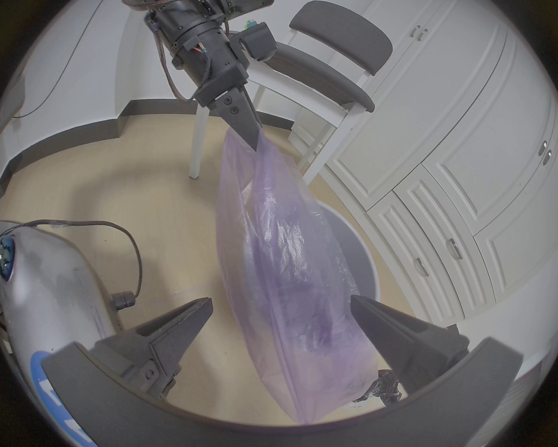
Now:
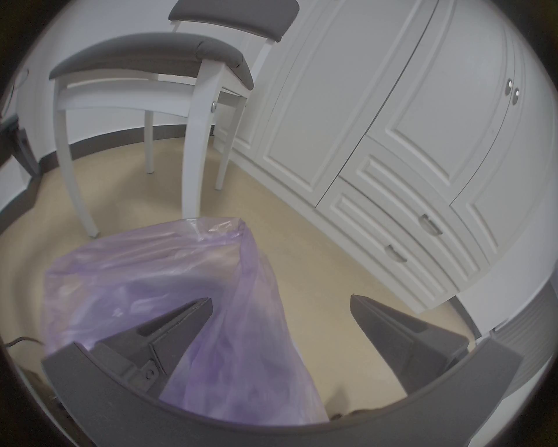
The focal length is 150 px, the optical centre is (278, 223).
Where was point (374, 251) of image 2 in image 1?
[404, 260]
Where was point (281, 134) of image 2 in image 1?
[353, 145]
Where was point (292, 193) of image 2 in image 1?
[350, 195]
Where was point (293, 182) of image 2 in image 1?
[353, 186]
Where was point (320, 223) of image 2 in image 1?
[367, 226]
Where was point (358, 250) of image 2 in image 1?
[391, 256]
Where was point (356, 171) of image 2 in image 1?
[407, 190]
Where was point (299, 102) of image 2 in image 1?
[374, 124]
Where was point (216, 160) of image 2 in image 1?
[291, 152]
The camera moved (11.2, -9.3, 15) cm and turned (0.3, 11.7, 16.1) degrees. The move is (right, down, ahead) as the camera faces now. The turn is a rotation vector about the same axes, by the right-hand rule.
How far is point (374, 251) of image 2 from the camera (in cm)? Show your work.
Match in image 1: (404, 260)
Lens distortion: too large to triangulate
Depth ≈ 57.6 cm
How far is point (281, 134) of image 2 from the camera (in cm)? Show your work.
Match in image 1: (353, 145)
Lens distortion: too large to triangulate
Depth ≈ 61.0 cm
